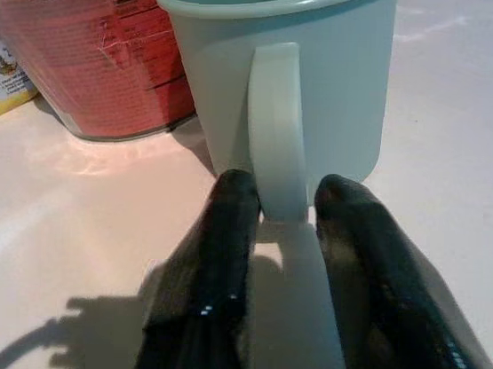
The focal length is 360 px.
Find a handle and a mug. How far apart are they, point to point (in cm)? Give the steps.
Handle: at (274, 90), depth ≈ 9.1 cm
Mug: at (284, 30), depth ≈ 10.1 cm
Offset across the image ≈ 1.9 cm
Depth offset = 10.1 - 9.1 = 1.0 cm
Straight-line distance = √(offset across the image² + depth offset²) = √(1.9² + 1.0²) = 2.1 cm
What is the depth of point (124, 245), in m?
0.14
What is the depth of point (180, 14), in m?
0.11
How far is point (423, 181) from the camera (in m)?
0.15
